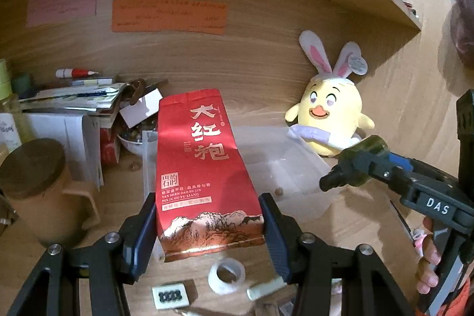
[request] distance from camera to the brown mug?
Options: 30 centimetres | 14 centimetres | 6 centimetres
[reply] 14 centimetres
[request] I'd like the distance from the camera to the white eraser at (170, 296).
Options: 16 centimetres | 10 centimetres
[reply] 16 centimetres
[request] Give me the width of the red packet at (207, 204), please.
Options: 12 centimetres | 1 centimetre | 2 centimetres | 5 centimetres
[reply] 5 centimetres
